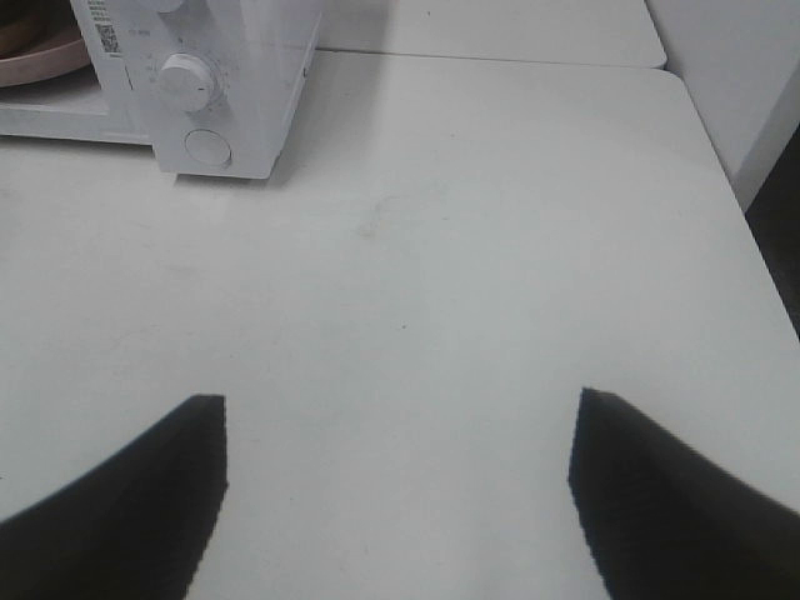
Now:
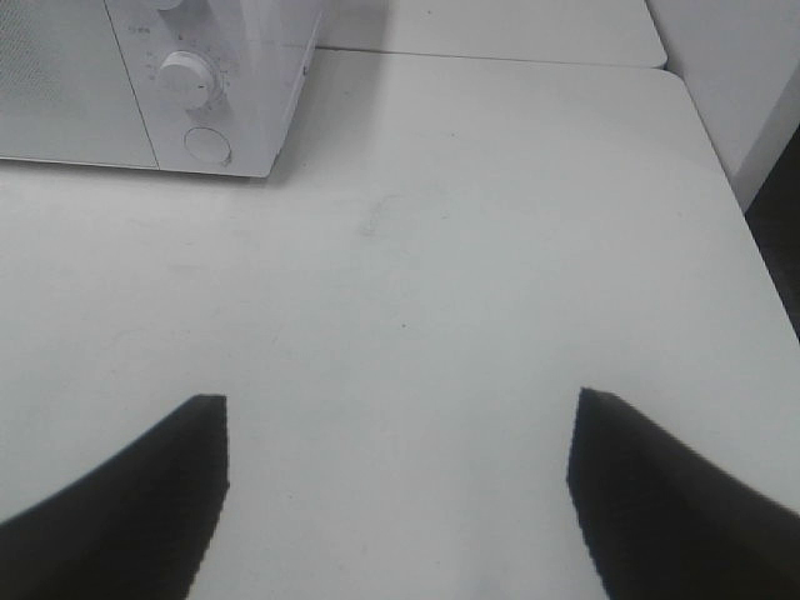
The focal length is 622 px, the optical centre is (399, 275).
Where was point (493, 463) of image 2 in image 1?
[494, 464]
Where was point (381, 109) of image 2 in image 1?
[381, 110]
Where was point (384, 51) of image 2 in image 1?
[383, 52]
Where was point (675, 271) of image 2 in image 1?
[676, 272]
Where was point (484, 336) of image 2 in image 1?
[485, 337]
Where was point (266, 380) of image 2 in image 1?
[267, 382]
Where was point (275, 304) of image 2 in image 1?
[276, 305]
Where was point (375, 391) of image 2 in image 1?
[376, 393]
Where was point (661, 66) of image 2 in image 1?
[661, 66]
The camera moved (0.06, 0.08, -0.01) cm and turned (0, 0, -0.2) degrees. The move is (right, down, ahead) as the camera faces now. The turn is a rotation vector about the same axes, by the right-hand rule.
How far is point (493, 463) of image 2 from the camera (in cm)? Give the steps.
Same point in image 1: (494, 464)
Lens distortion: small
Corrected for the turn = (494, 464) rotated by (0, 0, 0.2) degrees = (493, 464)
Shift in y = 464 − 463 = 1 px, too small to triangulate
Estimated depth ≈ 38.1 cm
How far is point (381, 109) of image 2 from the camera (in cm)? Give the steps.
Same point in image 1: (381, 110)
Lens distortion: small
Corrected for the turn = (381, 110) rotated by (0, 0, 0.2) degrees = (382, 110)
Shift in x = 382 − 381 = 1 px, too small to triangulate
Estimated depth ≈ 62.3 cm
